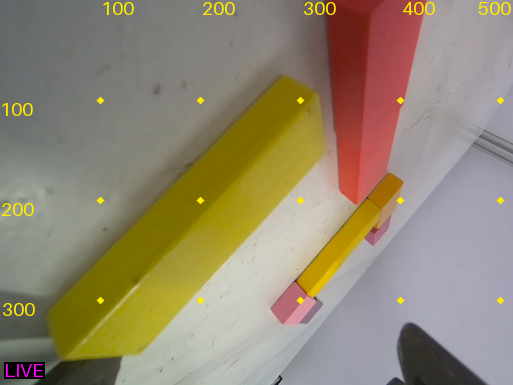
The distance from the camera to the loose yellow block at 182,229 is 7.0 cm.
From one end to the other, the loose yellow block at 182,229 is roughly 8.8 cm.
